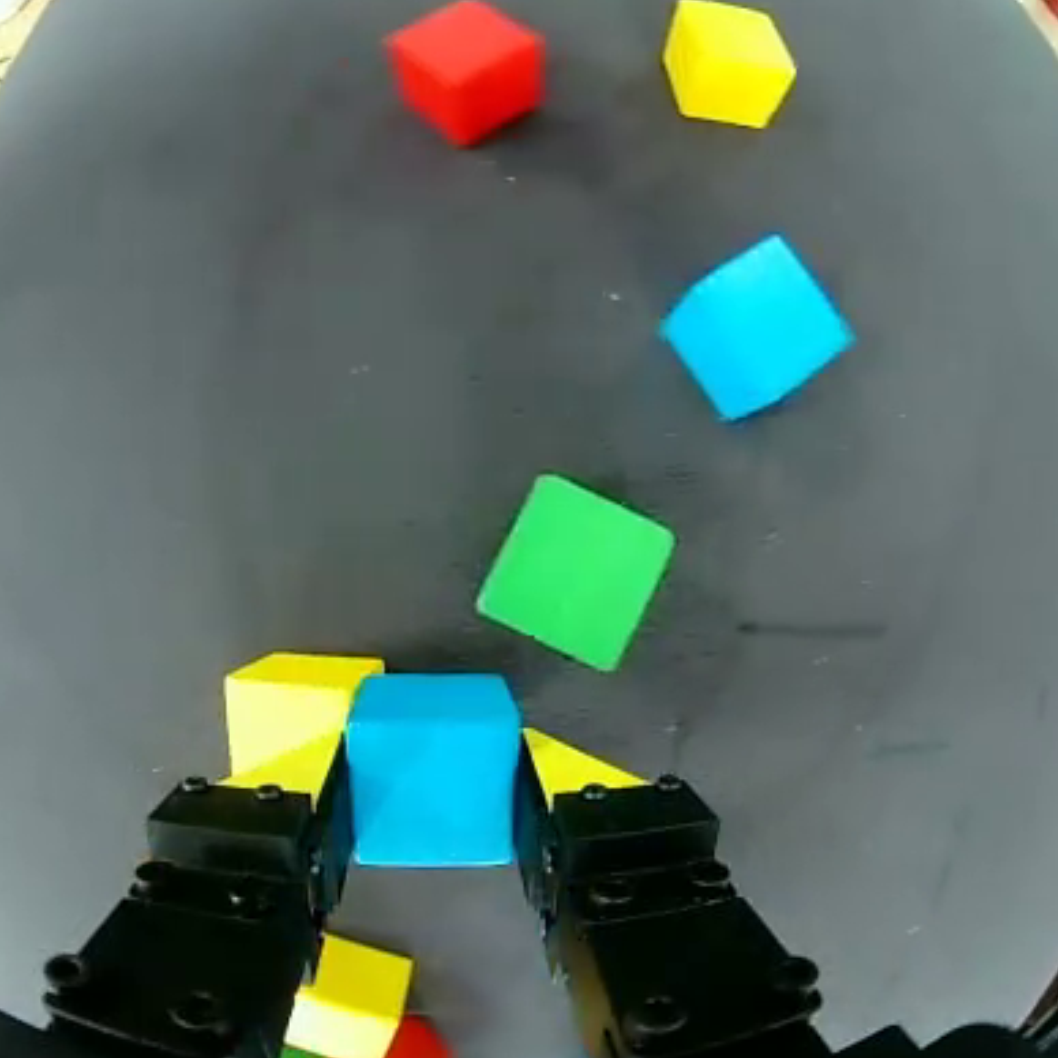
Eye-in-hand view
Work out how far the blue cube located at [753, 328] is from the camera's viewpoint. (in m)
It's 0.105 meters away.
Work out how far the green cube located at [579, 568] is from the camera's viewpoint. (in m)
It's 0.108 meters away.
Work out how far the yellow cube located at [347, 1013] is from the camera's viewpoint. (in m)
It's 0.111 meters away.
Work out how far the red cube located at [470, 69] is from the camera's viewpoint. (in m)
It's 0.111 meters away.
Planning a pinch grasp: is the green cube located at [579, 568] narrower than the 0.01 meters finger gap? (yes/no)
no
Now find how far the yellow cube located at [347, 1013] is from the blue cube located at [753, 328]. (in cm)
Just about 19.4 centimeters.
